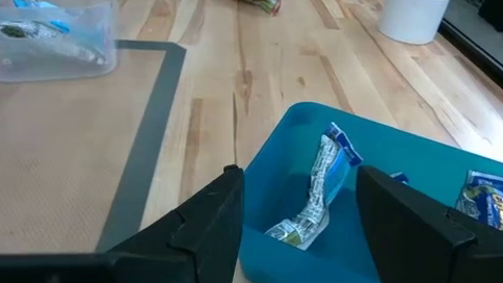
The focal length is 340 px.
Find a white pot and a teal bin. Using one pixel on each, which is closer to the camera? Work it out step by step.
White pot: at (413, 14), depth ≈ 51.3 cm
Teal bin: at (322, 278), depth ≈ 17.5 cm
Comparison: 17.5 < 51.3
Closer: teal bin
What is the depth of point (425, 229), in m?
0.068
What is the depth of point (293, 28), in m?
0.540
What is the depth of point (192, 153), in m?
0.302
